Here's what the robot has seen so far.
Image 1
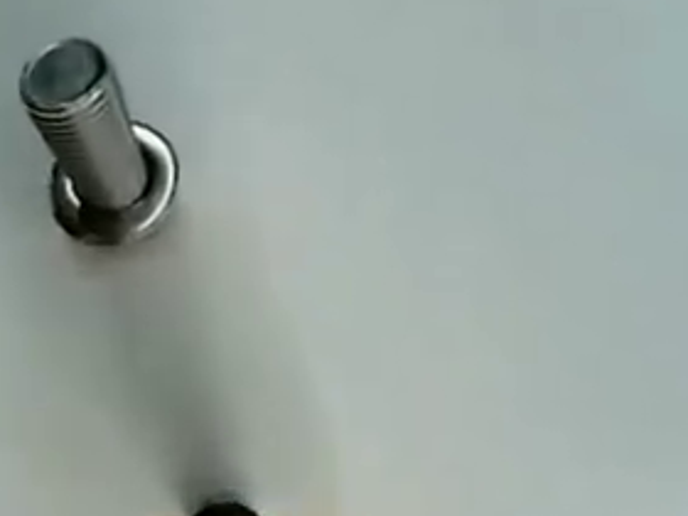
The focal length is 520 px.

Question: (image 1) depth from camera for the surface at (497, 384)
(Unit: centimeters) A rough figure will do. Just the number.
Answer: 16

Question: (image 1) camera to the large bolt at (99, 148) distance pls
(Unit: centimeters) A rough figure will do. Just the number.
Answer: 10

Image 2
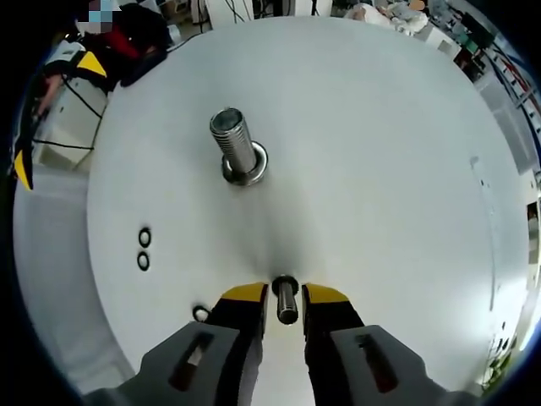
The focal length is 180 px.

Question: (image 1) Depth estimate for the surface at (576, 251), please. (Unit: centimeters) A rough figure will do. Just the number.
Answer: 18

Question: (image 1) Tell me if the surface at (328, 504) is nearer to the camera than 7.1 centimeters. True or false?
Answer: False

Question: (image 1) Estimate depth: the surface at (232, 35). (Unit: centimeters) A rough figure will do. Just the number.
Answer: 17

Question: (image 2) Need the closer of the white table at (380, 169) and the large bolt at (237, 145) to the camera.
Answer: large bolt

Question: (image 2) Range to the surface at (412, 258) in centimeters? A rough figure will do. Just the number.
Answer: 13

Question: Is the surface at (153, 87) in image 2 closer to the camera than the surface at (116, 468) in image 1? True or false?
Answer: False

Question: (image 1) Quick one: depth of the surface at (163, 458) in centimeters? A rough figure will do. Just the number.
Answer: 13

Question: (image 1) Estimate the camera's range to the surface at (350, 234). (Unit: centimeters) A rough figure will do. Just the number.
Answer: 16

